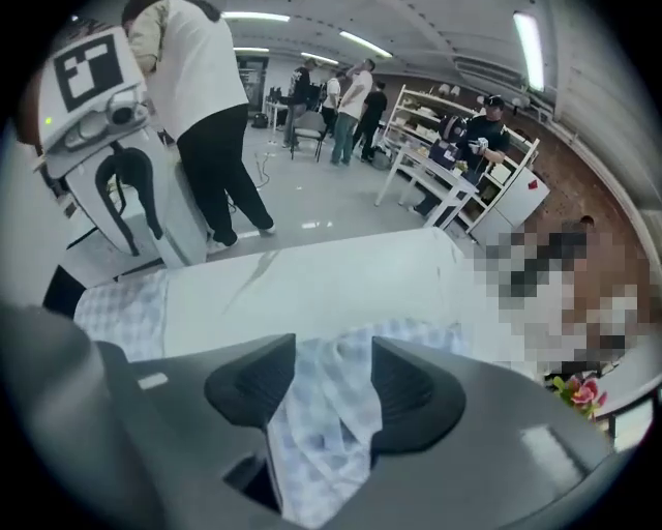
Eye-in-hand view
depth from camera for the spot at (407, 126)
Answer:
263 centimetres.
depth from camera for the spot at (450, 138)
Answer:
93 centimetres.
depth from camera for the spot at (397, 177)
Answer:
292 centimetres.
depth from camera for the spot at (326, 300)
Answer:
16 centimetres.
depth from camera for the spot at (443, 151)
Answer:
105 centimetres.
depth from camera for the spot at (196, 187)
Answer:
60 centimetres.
